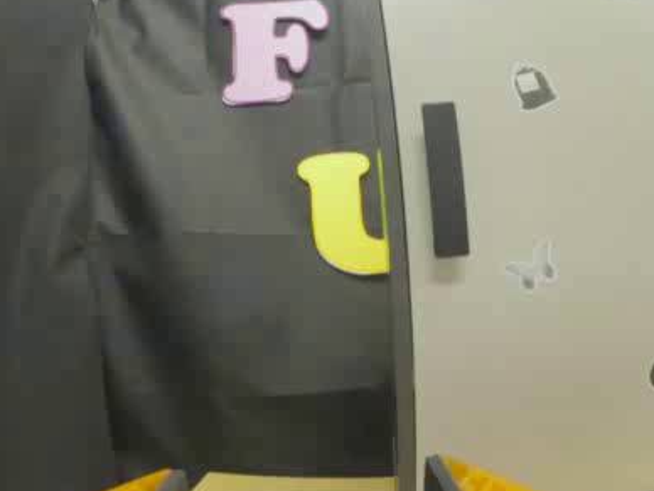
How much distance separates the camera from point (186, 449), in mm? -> ~939 mm.
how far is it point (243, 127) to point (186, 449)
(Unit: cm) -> ~69.0 cm.
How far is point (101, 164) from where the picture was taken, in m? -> ~0.923 m.
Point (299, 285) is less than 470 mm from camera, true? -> No.
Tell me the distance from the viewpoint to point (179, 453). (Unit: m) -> ~0.941 m.
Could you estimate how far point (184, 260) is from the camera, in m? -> ~0.902 m.
